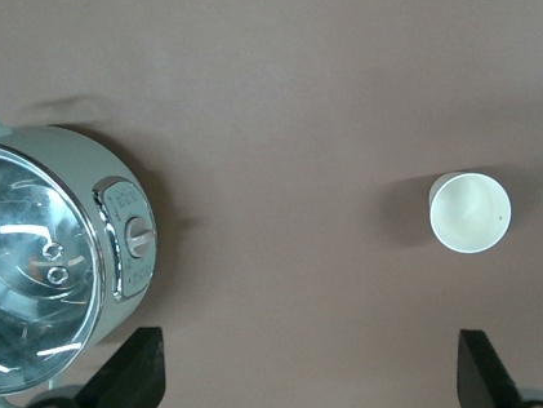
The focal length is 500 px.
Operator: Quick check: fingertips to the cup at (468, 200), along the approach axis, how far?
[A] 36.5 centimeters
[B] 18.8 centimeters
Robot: [A]
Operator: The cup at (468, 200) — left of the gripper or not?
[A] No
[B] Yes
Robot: [A]
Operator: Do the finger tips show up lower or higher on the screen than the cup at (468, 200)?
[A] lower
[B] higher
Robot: [A]
